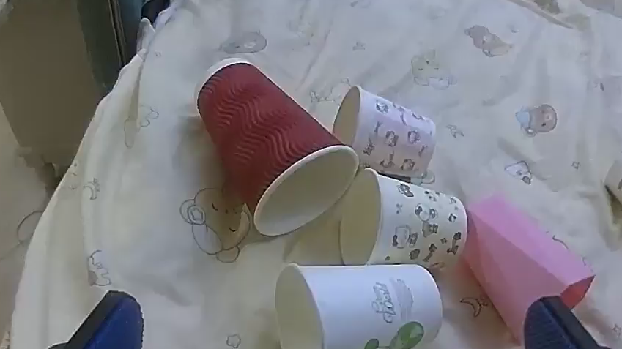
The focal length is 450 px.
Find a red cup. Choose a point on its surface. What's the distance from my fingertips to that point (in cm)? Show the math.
Where the fingertips would meet: pixel (330, 286), depth: about 13.1 cm
Red cup: pixel (282, 159), depth: about 28.7 cm
Forward = object depth - fingertip depth = 28.7 - 13.1 = 15.6 cm
Right of the fingertips: about -3.1 cm
Down from the fingertips: about -4.1 cm
Distance = sqrt(forward^2 + right^2 + down^2) = sqrt(15.6^2 + (-3.1)^2 + (-4.1)^2) = 16.4 cm
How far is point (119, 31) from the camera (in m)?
0.515
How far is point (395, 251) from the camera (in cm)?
27.7
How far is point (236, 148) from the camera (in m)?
0.311
